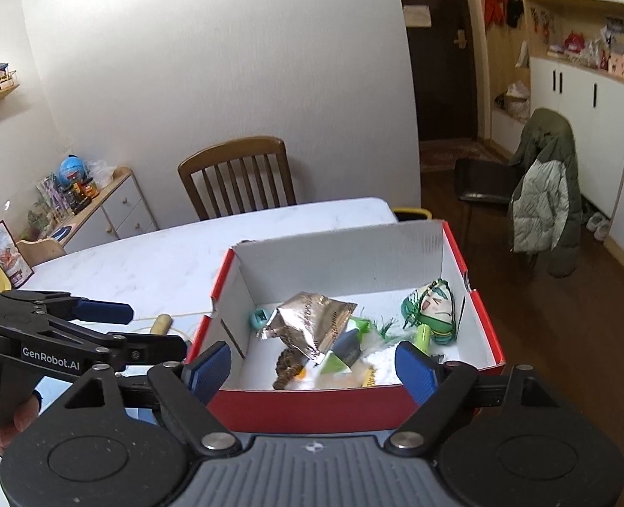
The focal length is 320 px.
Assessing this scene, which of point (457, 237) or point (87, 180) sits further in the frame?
point (457, 237)

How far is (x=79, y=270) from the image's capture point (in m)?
0.698

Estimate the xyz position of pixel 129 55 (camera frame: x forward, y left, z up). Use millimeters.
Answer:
(990, 755, 836)

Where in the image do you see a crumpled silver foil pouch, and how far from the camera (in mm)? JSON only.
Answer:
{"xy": [309, 318], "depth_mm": 344}

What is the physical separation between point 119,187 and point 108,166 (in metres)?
0.167

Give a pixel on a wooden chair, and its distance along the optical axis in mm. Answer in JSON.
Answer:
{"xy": [236, 176], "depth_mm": 1276}

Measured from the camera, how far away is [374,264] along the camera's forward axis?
415 millimetres

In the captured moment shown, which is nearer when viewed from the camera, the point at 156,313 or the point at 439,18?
the point at 156,313

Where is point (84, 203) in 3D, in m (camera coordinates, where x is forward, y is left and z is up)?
(1.046, 0.913, 0.214)

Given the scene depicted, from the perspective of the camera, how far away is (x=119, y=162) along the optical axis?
1.265 m

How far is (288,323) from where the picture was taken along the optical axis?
347 mm

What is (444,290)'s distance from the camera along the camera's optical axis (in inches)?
13.54

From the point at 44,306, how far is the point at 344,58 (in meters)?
1.239

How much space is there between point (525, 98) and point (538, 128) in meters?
1.273

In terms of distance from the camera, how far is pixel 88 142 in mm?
1188

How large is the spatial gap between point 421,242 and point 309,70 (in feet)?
3.288

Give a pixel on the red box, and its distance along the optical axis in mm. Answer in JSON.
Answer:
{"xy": [316, 405], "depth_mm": 248}

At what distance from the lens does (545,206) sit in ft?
3.192

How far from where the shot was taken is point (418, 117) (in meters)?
2.622

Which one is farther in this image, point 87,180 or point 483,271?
point 483,271

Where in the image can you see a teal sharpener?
(258,318)
